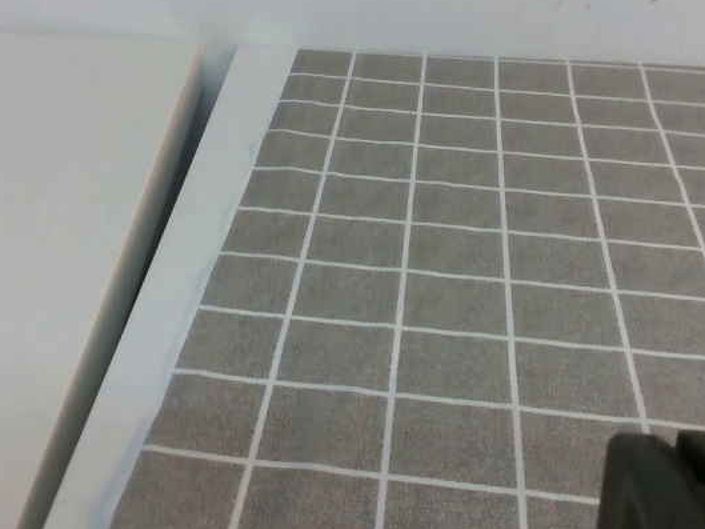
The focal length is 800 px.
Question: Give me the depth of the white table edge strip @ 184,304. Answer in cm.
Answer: 36.8 cm.

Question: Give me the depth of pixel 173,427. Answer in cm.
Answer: 31.1 cm.

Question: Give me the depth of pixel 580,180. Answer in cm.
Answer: 46.3 cm.

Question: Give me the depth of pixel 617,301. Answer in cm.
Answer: 37.8 cm.

